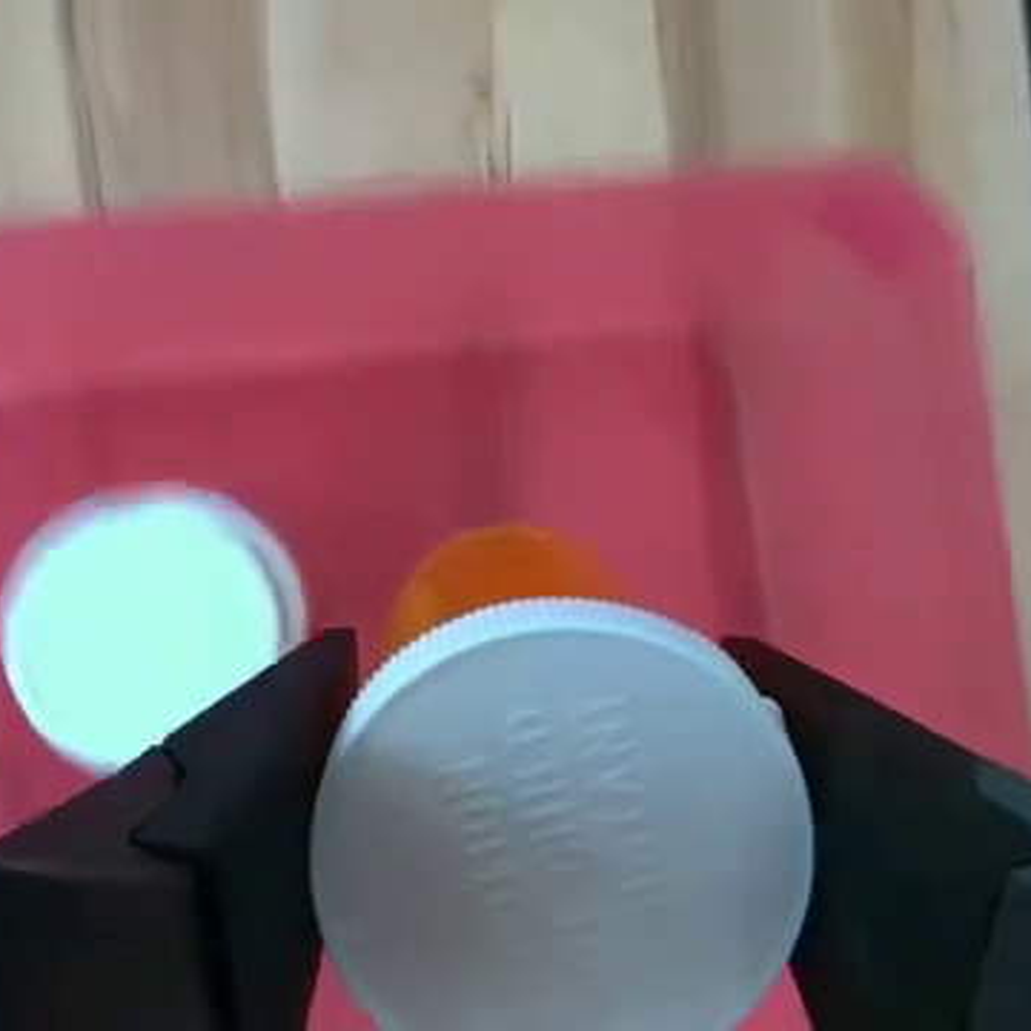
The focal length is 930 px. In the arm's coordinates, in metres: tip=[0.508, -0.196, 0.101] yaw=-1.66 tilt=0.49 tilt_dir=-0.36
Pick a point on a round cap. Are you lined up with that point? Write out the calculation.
Round cap: pixel (559, 846)
Where the gripper would land: (553, 685)
Error right in the image: about -0.006 m
Error up in the image: about -0.012 m
Image right, in the arm's axes = (cos(yaw), sin(yaw)) = (cos(-1.66), sin(-1.66)) = (-0.089, -0.996)
Image up, in the arm's axes = (-sin(yaw), cos(yaw)) = (0.996, -0.089)
Move = error right * image right + error up * image up = -0.006 * (-0.089, -0.996) + (-0.012) * (0.996, -0.089) = (-0.011, 0.007) m
Goal = tip + move = (0.508, -0.196) + (-0.011, 0.007) = (0.497, -0.189) m
Length of the move = sqrt((-0.011)^2 + 0.007^2) = 0.013 m
Lined up (within 0.02 m)? 0.013 < 0.02, so yes
